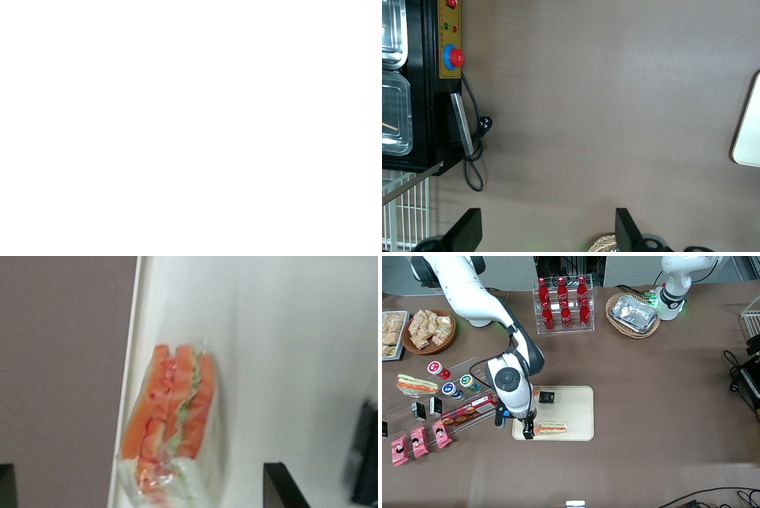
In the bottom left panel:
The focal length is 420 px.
distance from fingertips to the sandwich at (x=172, y=436) (mm) ... 140
forward gap from the jaw tips along the gripper's pointing direction to the tray at (x=284, y=301) (mm) ... 157
end effector lateral offset to the tray at (x=284, y=301) (mm; use signs: + is right) ... 92
